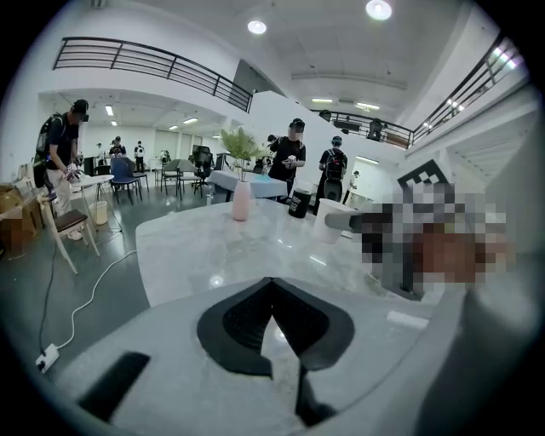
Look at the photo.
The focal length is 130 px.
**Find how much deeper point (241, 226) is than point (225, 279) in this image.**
Point (241, 226) sits 18.4 centimeters further back.

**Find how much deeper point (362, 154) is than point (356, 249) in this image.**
Point (362, 154) sits 341.0 centimeters further back.

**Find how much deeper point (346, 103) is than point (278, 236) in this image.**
Point (346, 103) sits 340.7 centimeters further back.

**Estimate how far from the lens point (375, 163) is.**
I'd say 391.7 centimeters.

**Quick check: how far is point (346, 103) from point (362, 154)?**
That's roughly 235.3 centimeters.

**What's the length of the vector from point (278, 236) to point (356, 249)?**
Close to 28.2 centimeters.

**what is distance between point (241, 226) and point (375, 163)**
That's roughly 569.5 centimeters.

